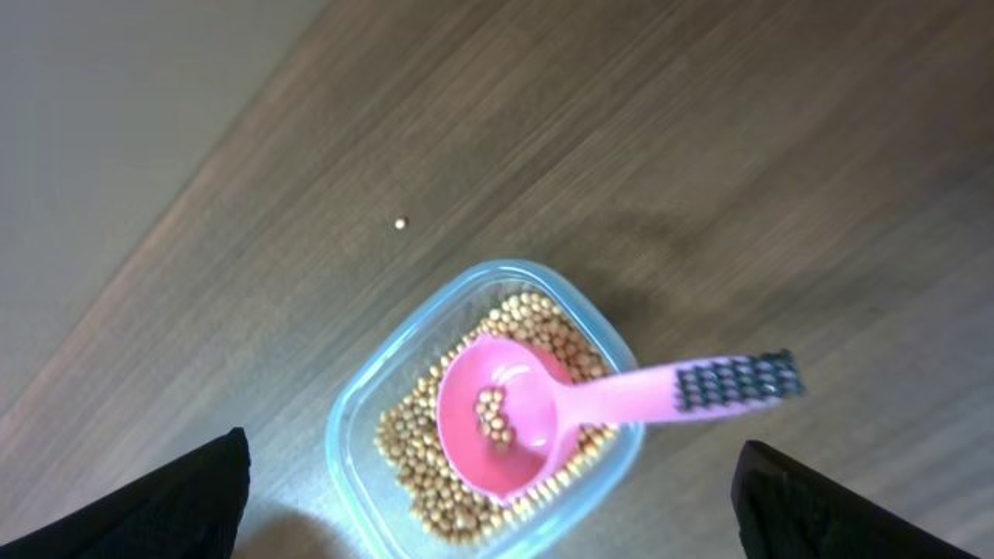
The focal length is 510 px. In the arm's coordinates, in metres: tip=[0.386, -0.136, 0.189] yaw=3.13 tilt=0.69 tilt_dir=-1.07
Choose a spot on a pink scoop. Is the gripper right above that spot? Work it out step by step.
Pink scoop: pixel (640, 396)
Going straight down, the gripper lands at: (604, 408)
Offset right in the picture ≈ 0.014 m
Offset up in the picture ≈ 0.005 m
Picture right, in the arm's axes = (cos(yaw), sin(yaw)) = (cos(3.13), sin(3.13)) = (-1.000, 0.012)
Picture up, in the arm's axes = (-sin(yaw), cos(yaw)) = (-0.012, -1.000)
Move = offset right * picture right + offset up * picture up = 0.014 * (-1.000, 0.012) + 0.005 * (-0.012, -1.000) = (-0.014, -0.005) m
Goal = tip + move = (0.386, -0.136) + (-0.014, -0.005) = (0.372, -0.141) m
Distance to move = sqrt((-0.014)^2 + (-0.005)^2) = 0.015 m
Lined up (within 0.02 m)? 0.015 < 0.02, so yes
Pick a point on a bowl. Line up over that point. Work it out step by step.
Bowl: pixel (446, 317)
Going straight down, the gripper lands at: (604, 408)
Offset right in the picture ≈ -0.081 m
Offset up in the picture ≈ 0.040 m
Picture right, in the arm's axes = (cos(yaw), sin(yaw)) = (cos(3.13), sin(3.13)) = (-1.000, 0.012)
Picture up, in the arm's axes = (-sin(yaw), cos(yaw)) = (-0.012, -1.000)
Move = offset right * picture right + offset up * picture up = -0.081 * (-1.000, 0.012) + 0.040 * (-0.012, -1.000) = (0.081, -0.041) m
Goal = tip + move = (0.386, -0.136) + (0.081, -0.041) = (0.467, -0.177) m
Distance to move = sqrt(0.081^2 + (-0.041)^2) = 0.091 m
Lined up before moving (within 0.02 m)? 0.091 >= 0.02, so no
